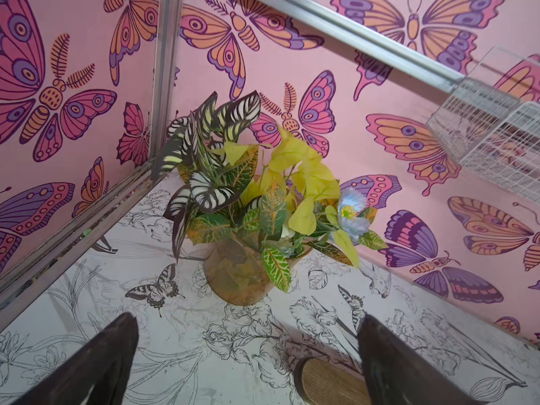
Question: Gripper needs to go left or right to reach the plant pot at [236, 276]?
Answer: Hmm, left.

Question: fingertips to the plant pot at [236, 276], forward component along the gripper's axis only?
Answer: About 20.2 cm along the axis.

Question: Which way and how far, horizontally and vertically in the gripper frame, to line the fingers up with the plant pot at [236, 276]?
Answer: Shift 1.8 cm to the left and 17.3 cm down.

